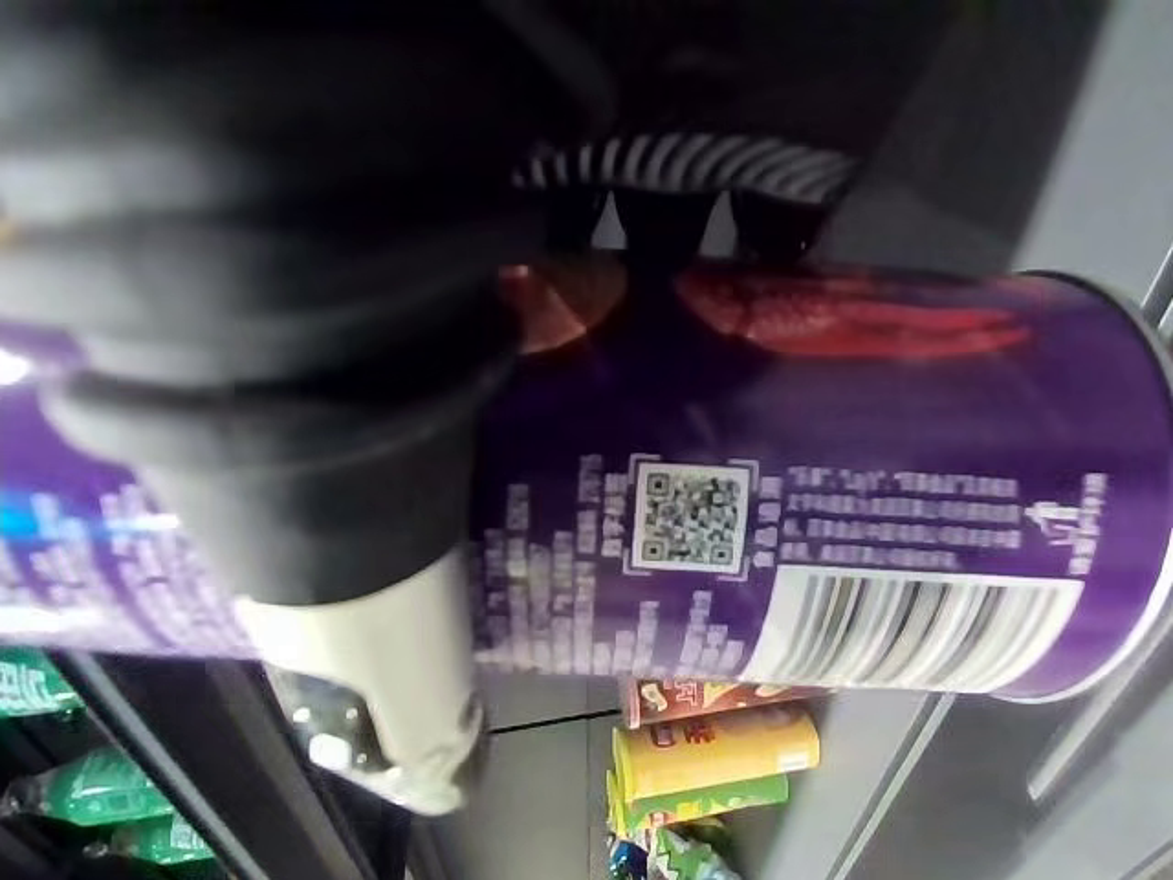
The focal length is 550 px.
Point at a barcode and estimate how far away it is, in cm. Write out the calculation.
Position in the image: (845, 627)
Endpoints: (765, 623), (1056, 637)
Apparent span = √((1056 - 765)² + (637 - 623)²) = 291 px
Real span ≈ 4.3 cm
Depth = focal length × real span / apparent span = 550 × 4.3 / 291 = 8.1 cm
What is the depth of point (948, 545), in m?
0.08
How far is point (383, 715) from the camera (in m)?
0.07
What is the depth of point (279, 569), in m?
0.06
